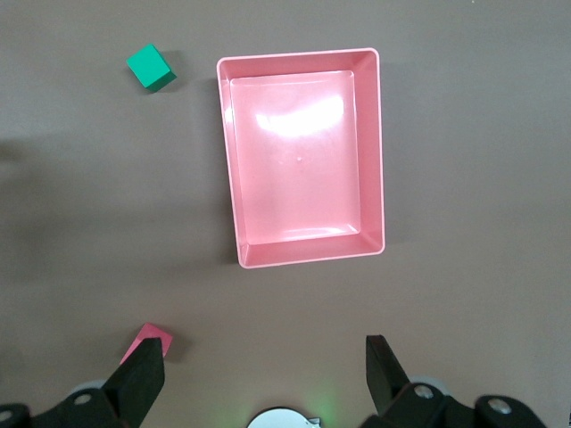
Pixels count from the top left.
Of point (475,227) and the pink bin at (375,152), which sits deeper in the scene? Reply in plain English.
Comparing point (475,227) with the pink bin at (375,152), the object at greater depth is point (475,227).

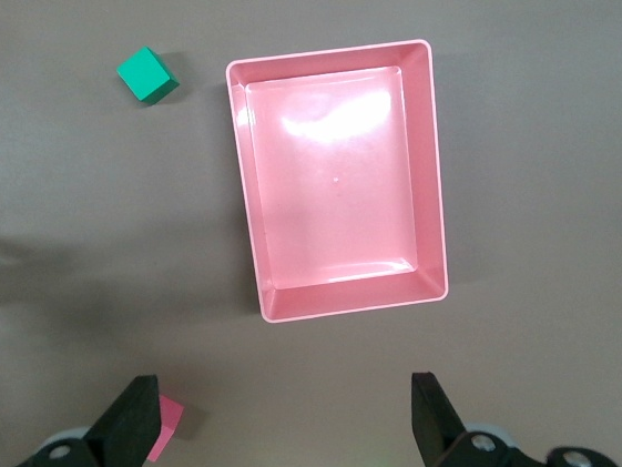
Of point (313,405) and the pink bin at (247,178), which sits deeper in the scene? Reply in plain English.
Comparing point (313,405) with the pink bin at (247,178), the object at greater depth is point (313,405).

